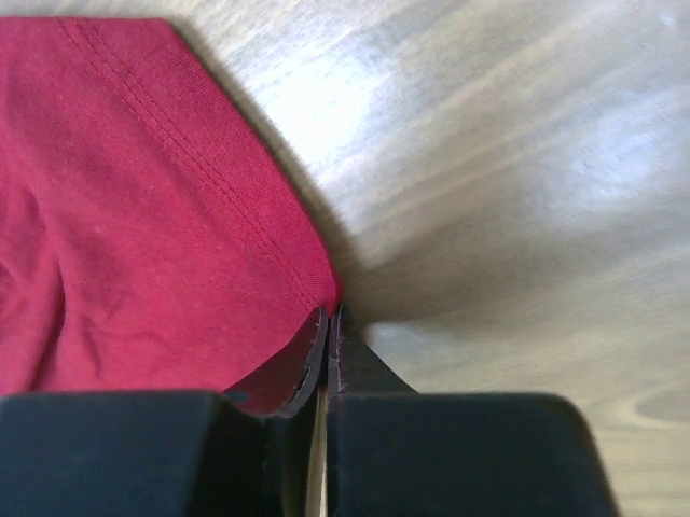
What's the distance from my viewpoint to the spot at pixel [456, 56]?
Roughly 106 mm from the viewpoint.

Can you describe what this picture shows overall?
A piece of red fabric with a stitched hem lies on a light, wood-look surface. The dark jaws of a gripper come in from the bottom, with their tips at the edge of the fabric. Light reflects off the shiny surface on the right.

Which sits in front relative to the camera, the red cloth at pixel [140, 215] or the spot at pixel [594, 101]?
The spot at pixel [594, 101] is nearer the lens.

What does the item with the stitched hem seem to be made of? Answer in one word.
Fabric

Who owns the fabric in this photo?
I can't tell who owns it from the photo.

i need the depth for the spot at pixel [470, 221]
The camera is 123 mm from the spot at pixel [470, 221].

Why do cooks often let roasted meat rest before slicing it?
Resting helps the meat hold on to more of its juices when it is cut.

